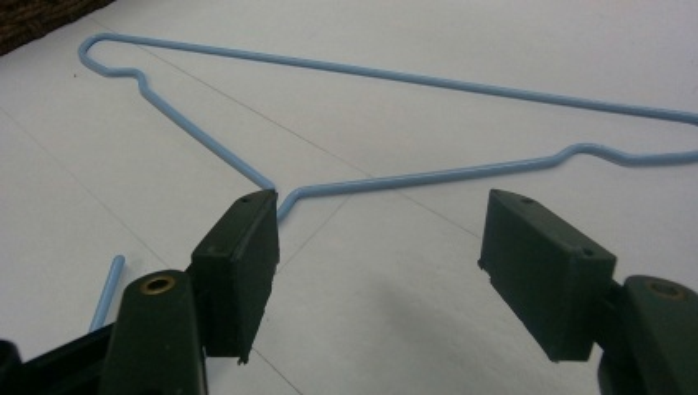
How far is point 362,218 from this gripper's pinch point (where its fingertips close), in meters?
0.054

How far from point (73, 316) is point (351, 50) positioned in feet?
0.696

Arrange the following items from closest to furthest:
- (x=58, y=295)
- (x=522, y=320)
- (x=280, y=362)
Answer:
(x=522, y=320)
(x=280, y=362)
(x=58, y=295)

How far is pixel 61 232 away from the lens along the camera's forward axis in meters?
0.169

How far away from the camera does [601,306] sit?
68mm

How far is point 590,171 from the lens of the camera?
0.571 ft

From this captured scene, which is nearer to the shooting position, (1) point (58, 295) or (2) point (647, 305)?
(2) point (647, 305)

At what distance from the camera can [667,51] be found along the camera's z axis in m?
0.225

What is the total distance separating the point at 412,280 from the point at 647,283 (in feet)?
0.289

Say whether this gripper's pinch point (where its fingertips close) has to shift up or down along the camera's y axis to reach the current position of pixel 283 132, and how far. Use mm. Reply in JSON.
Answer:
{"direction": "up", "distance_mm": 43}

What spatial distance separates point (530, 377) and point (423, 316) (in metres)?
0.041

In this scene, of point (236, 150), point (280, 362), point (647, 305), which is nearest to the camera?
point (647, 305)

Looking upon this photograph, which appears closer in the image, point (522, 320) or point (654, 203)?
point (522, 320)

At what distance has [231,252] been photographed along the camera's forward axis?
68 millimetres

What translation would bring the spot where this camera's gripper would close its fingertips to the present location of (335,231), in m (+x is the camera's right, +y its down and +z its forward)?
(-0.015, 0.009, 0.050)

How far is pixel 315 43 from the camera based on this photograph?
0.250 metres

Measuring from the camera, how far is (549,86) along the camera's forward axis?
0.695ft

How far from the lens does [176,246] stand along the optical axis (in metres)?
0.162

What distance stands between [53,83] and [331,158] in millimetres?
203

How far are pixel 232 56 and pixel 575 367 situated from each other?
0.253 meters

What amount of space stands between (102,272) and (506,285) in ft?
0.535

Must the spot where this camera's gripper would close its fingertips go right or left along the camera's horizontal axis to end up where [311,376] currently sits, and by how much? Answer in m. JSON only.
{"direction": "left", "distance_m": 0.022}

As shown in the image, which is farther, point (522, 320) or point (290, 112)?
point (290, 112)

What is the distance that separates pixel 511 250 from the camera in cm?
8.7

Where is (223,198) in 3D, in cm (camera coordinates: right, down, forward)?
(-6.2, 0.1, 17.6)

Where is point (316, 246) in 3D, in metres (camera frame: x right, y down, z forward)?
(-0.014, 0.022, 0.158)

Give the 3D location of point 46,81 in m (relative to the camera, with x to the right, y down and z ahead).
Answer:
(-0.203, -0.078, 0.239)
